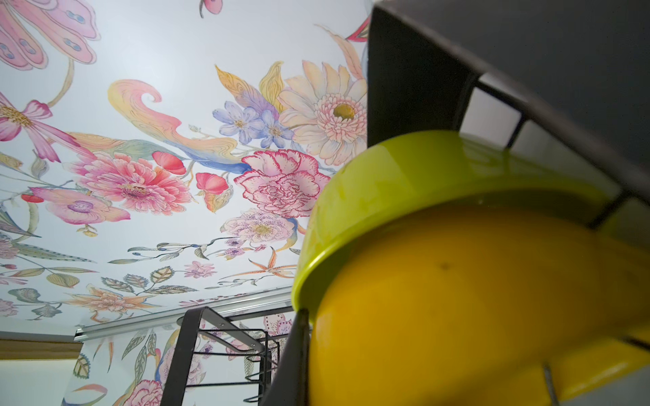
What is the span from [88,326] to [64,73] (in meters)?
0.875

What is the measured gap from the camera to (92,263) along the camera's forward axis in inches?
16.65

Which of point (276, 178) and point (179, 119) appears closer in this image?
point (179, 119)

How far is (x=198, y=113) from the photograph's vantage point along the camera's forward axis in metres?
0.221

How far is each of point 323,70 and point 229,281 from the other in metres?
0.551

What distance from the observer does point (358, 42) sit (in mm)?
185

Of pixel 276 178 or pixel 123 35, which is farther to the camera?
pixel 276 178

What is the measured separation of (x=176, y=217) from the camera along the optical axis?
34.9 centimetres

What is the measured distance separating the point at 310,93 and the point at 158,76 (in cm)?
13.0

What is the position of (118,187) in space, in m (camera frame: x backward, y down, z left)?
(-0.284, -0.006, 0.247)

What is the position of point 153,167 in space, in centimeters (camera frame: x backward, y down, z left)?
(-26.6, -2.8, 19.0)

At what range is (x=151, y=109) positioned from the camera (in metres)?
0.212

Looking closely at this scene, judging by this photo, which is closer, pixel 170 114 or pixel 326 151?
pixel 170 114

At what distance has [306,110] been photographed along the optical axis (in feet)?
0.760

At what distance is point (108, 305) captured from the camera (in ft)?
1.988

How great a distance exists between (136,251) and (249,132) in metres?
0.341

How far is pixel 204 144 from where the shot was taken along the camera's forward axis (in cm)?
25.1

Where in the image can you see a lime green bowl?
(404, 165)
